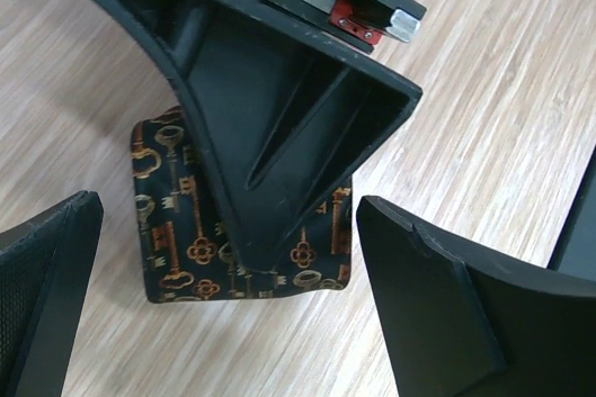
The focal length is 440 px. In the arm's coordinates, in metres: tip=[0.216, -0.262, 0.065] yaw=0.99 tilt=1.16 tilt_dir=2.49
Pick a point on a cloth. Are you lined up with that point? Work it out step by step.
Cloth: pixel (190, 263)
Going straight down, the gripper lands at: (228, 207)
Error right in the picture ≈ -0.012 m
Error up in the picture ≈ -0.018 m
Picture right, in the arm's axes = (cos(yaw), sin(yaw)) = (cos(0.99), sin(0.99)) = (0.549, 0.836)
Picture up, in the arm's axes = (-sin(yaw), cos(yaw)) = (-0.836, 0.549)
Move = error right × picture right + error up × picture up = -0.012 × (0.549, 0.836) + (-0.018) × (-0.836, 0.549) = (0.008, -0.020) m
Target = tip + move = (0.216, -0.262) + (0.008, -0.020) = (0.224, -0.282) m
Distance to move = √(0.008² + (-0.020)²) = 0.022 m
Lined up (within 0.02 m)? 0.022 ≥ 0.02, so no
